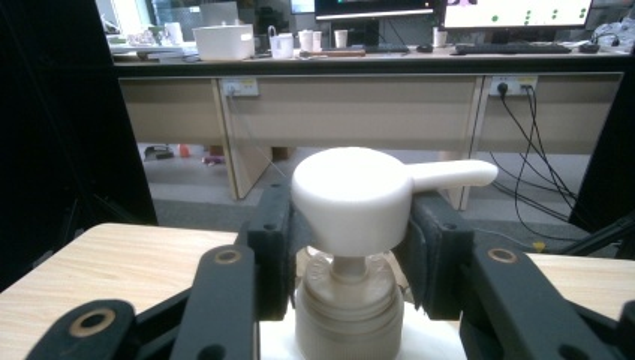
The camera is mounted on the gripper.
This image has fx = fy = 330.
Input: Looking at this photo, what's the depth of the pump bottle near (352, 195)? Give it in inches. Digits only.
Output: 3.1
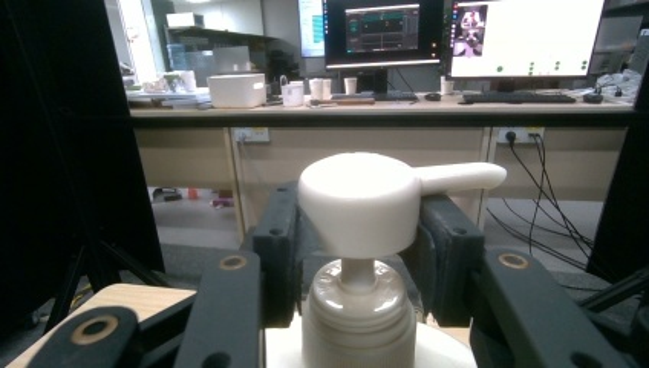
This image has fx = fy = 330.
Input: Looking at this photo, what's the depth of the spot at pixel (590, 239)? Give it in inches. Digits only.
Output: 57.0
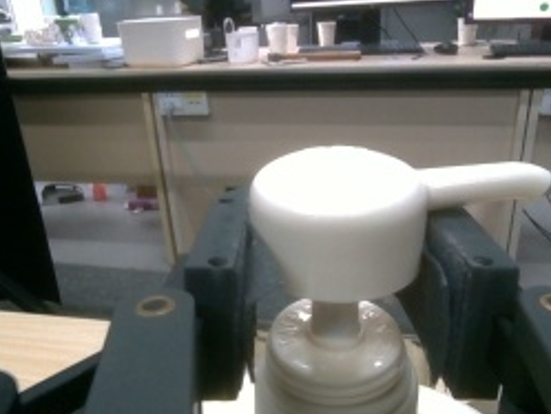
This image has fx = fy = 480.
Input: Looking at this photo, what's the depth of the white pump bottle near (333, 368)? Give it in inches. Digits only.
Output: 3.5
